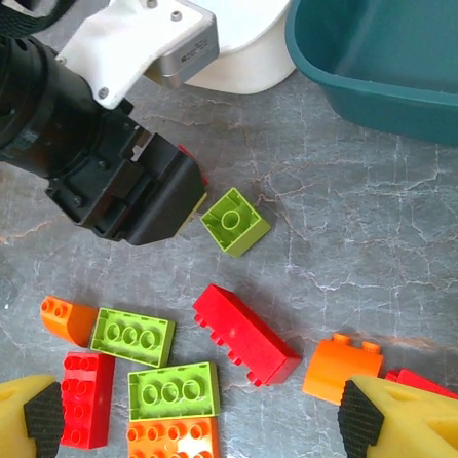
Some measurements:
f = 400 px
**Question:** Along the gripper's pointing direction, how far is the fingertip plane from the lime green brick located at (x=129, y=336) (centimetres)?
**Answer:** 16.2 centimetres

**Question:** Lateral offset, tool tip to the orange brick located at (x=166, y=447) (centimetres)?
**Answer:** left by 2.1 centimetres

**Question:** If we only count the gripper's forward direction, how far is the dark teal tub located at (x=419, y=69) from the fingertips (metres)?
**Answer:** 0.198 metres

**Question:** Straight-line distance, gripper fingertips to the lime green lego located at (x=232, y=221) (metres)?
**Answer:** 0.179 metres

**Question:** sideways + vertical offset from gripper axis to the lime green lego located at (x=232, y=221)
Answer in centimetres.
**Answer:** right by 2.1 centimetres; down by 3.0 centimetres

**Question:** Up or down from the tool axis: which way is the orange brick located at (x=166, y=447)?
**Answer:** down

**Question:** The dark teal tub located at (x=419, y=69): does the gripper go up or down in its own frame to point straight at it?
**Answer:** up

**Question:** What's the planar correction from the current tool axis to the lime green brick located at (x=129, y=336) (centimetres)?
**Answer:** left by 5.0 centimetres; down by 11.4 centimetres

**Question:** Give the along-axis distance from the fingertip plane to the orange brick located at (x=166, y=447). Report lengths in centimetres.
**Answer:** 10.0 centimetres

